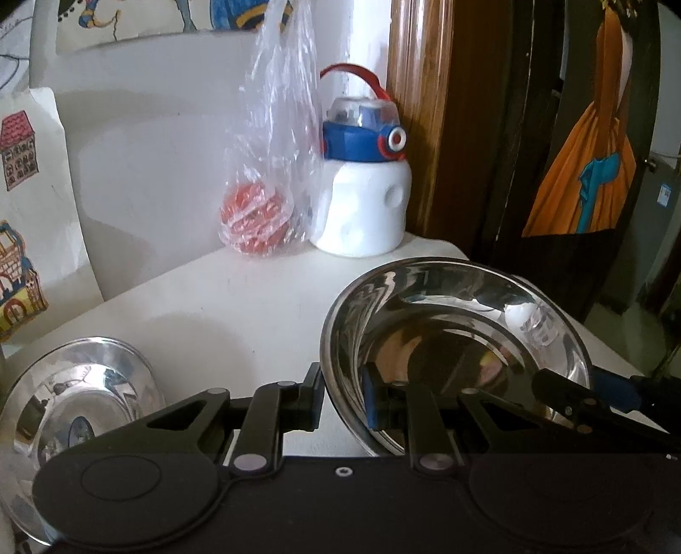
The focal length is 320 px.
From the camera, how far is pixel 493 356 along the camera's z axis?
17.5 centimetres

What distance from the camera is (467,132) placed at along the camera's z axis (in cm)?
35.3

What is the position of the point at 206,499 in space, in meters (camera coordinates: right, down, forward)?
(-0.025, 0.038, 0.046)

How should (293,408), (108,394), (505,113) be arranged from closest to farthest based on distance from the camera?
1. (293,408)
2. (108,394)
3. (505,113)

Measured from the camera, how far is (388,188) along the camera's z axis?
28.6cm

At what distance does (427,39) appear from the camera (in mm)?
258

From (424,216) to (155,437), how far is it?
0.379 m

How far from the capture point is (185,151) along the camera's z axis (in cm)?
26.5

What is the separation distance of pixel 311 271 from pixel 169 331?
146 millimetres

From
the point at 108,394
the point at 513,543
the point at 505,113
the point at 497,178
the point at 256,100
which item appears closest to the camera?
the point at 513,543

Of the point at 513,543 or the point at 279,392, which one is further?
the point at 279,392

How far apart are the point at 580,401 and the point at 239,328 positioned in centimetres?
23.2

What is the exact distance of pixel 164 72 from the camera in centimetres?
20.3

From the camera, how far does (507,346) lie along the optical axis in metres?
0.174

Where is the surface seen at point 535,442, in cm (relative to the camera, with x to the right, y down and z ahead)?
(4.6, 3.5, 6.0)

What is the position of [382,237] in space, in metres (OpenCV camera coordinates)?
(0.040, -0.058, 0.319)

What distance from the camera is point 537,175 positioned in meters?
0.505

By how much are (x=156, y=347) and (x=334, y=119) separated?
0.842 feet

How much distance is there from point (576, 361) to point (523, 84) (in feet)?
1.571

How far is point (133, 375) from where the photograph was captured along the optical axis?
7.00 inches

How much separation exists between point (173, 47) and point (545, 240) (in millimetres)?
781

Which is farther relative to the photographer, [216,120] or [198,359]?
[216,120]

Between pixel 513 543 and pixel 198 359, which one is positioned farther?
pixel 198 359
